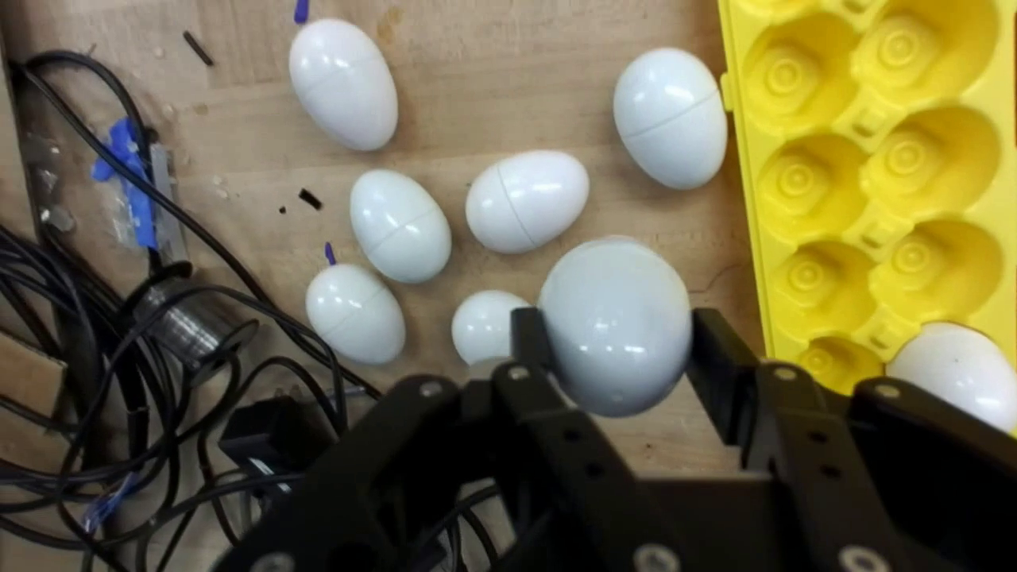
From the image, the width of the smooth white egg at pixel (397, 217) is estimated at 44 mm.
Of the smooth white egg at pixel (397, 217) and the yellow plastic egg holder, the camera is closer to the yellow plastic egg holder.
